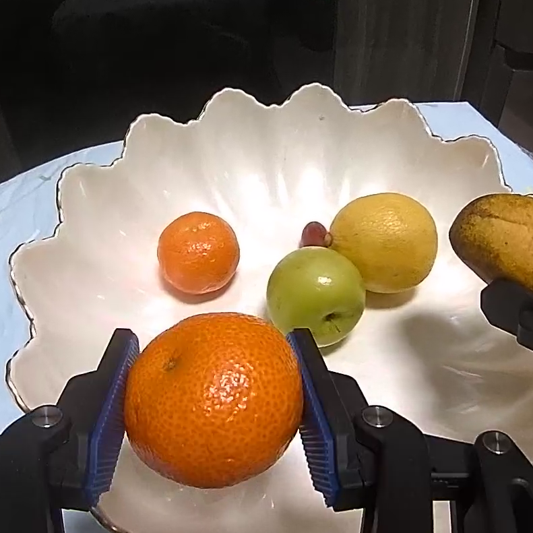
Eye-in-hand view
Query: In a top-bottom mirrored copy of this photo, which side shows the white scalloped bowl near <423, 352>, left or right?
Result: Right
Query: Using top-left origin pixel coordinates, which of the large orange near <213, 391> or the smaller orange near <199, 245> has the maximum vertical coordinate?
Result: The large orange
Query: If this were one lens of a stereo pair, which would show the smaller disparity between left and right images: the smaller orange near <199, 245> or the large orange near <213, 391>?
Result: The smaller orange
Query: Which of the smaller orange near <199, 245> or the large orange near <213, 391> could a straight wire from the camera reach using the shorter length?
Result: The large orange
